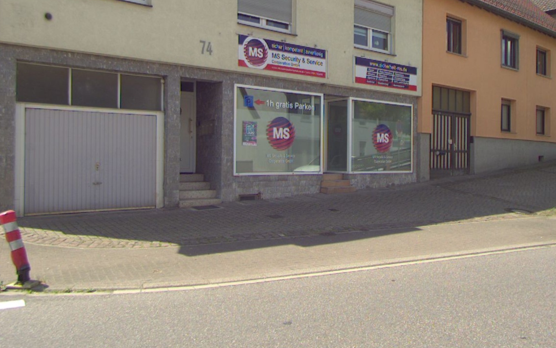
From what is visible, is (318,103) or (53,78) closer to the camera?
(53,78)

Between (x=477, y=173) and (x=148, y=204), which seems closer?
(x=148, y=204)

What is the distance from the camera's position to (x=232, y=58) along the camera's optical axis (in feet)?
38.1

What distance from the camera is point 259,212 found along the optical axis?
10.4 m

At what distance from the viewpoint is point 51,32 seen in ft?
29.9

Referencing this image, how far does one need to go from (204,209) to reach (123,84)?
127 inches

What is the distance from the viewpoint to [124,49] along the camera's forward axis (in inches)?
393

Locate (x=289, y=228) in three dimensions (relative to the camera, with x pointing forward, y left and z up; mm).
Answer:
(9011, -213, -977)

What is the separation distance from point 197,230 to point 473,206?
24.7 ft

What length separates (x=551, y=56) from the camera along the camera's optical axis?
75.5 ft

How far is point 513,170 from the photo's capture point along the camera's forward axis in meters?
18.5

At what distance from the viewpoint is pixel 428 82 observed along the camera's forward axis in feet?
54.2

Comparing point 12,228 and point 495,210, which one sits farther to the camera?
point 495,210

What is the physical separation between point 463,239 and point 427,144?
336 inches

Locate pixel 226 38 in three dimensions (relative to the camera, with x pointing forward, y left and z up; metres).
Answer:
(11.52, 1.26, 3.17)

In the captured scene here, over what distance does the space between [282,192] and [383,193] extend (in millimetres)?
2965

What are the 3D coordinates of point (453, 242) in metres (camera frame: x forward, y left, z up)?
(8.57, -3.07, -1.15)

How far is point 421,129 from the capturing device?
16.3m

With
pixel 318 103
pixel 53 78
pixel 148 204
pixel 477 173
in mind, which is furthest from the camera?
pixel 477 173

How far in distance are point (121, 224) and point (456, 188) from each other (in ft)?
34.6

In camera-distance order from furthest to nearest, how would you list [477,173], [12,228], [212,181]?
1. [477,173]
2. [212,181]
3. [12,228]

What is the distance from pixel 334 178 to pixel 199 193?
425 cm

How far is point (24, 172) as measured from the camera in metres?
9.28
